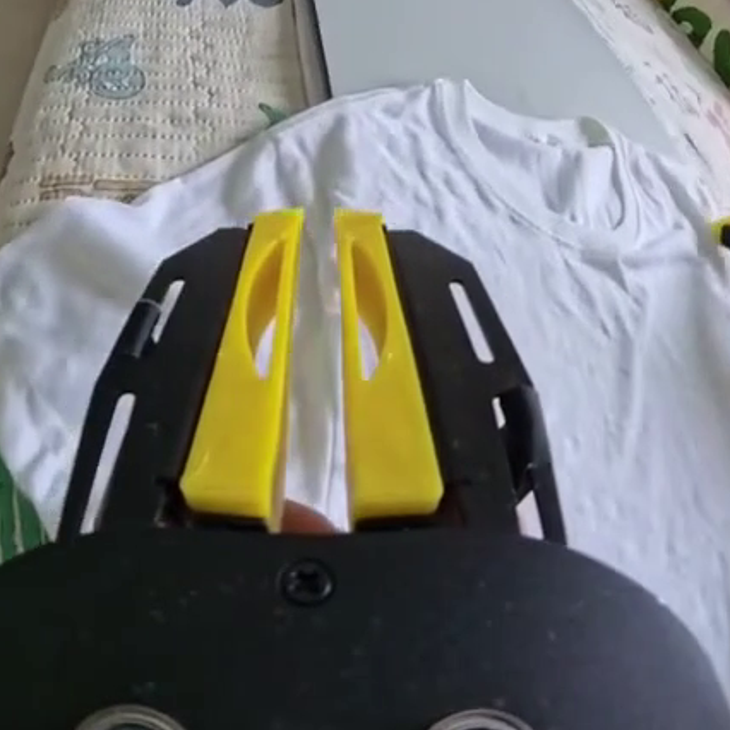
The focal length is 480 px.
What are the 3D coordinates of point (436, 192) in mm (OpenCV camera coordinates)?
(43, -98, 265)

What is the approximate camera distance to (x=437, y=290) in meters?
0.096

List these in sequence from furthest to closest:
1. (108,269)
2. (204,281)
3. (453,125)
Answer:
(453,125) > (108,269) > (204,281)

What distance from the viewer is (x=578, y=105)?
0.397 metres

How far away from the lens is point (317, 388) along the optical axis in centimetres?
21.8

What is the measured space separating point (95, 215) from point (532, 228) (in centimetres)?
25.4

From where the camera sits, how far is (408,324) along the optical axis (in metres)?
0.092

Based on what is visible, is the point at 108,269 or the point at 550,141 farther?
the point at 550,141

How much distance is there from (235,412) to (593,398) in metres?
0.246

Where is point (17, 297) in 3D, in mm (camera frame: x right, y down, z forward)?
(-154, -20, 180)

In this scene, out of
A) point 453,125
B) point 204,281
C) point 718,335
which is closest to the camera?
point 204,281

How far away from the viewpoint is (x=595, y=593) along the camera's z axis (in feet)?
0.186

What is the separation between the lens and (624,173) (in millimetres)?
369

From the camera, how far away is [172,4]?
0.257 metres

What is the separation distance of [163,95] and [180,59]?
4.0 centimetres

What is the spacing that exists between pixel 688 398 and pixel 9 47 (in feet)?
3.774

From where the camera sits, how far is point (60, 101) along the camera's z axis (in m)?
0.214

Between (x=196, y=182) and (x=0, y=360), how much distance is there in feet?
0.428

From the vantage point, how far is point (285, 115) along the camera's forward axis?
0.259 meters

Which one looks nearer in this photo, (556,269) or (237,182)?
(237,182)

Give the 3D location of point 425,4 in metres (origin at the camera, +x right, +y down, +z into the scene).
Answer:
(0.064, -0.320, 0.350)

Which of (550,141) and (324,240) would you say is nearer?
(324,240)

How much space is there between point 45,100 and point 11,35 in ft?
2.644
